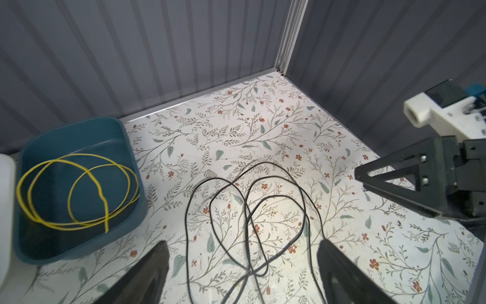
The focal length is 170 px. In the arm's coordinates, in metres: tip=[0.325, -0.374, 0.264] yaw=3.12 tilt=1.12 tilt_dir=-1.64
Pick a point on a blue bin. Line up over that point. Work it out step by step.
Blue bin: pixel (44, 245)
Going straight down, the gripper lands at: (226, 278)
Offset right in the image ≈ -0.281 m
Offset up in the image ≈ 0.039 m
Image right, in the arm's axes = (cos(yaw), sin(yaw)) = (cos(3.12), sin(3.12)) = (-1.000, 0.022)
Image up, in the arm's axes = (-sin(yaw), cos(yaw)) = (-0.022, -1.000)
Move = offset right × image right + offset up × image up = -0.281 × (-1.000, 0.022) + 0.039 × (-0.022, -1.000) = (0.280, -0.045) m
New position = tip + move = (0.325, -0.374) + (0.280, -0.045) = (0.605, -0.419) m
Distance to move = √(0.280² + (-0.045)²) = 0.284 m
Already lined up (within 0.02 m)? 0.284 ≥ 0.02, so no
